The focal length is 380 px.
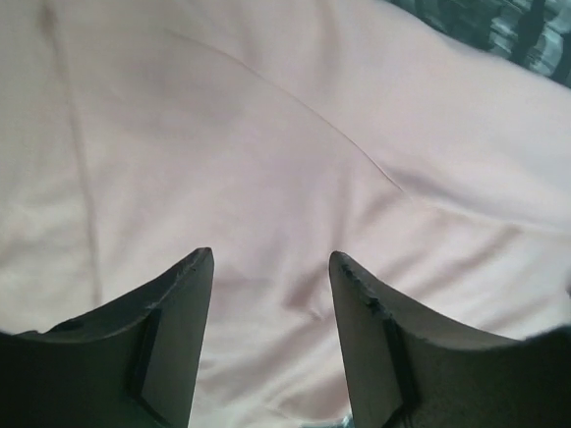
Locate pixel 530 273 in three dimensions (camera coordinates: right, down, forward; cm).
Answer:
(26.5, 6.4, 41.9)

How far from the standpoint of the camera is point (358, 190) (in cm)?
27.5

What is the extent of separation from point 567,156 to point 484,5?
184 mm

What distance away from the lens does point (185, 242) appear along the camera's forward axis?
0.238m

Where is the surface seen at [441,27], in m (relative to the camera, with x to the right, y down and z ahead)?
(0.101, -0.121, 0.247)

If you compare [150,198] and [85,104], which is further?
[150,198]

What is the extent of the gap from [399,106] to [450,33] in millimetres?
56

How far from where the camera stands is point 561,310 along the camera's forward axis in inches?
19.18

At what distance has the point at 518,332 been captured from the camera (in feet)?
1.516

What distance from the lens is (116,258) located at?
224 mm

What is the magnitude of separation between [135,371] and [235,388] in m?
0.266

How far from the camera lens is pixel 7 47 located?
0.162m

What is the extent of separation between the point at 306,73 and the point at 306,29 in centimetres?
2.3

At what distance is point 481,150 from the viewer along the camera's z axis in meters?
0.307

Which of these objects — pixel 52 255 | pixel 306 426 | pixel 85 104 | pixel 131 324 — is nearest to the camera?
pixel 131 324

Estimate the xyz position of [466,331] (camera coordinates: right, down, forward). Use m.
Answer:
(0.036, 0.023, 0.077)

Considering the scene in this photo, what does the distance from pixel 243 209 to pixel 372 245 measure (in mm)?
115

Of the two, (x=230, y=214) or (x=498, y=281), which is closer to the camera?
(x=230, y=214)

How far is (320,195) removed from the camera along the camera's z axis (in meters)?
0.264

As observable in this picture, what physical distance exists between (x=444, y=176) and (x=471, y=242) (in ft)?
0.275

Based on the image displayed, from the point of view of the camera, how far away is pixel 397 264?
0.323 m

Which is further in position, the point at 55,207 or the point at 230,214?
the point at 230,214

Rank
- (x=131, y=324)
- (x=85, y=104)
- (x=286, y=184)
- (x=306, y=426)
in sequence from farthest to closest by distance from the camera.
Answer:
(x=306, y=426), (x=286, y=184), (x=85, y=104), (x=131, y=324)
